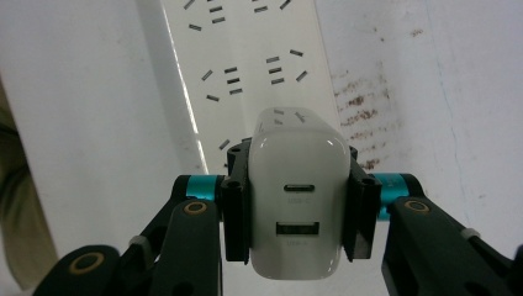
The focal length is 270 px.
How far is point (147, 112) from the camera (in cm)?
18.9
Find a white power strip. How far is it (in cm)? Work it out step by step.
Position in the image: (247, 43)
Opposite edges: (186, 88), (324, 54)
Size in pixels = sqrt((324 - 186)**2 + (88 - 54)**2) = 142 px
Actual size ~ 8.3 cm
Distance = focal length * actual size / size in pixels = 270 * 8.3 / 142 = 15.8 cm
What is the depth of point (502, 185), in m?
0.188
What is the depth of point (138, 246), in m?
0.065
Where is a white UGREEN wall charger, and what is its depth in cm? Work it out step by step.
Position in the image: (300, 151)
Opposite edges: (252, 193), (345, 193)
Size in pixels = 345 - 252 = 93 px
Actual size ~ 2.9 cm
Distance = focal length * actual size / size in pixels = 270 * 2.9 / 93 = 8.4 cm
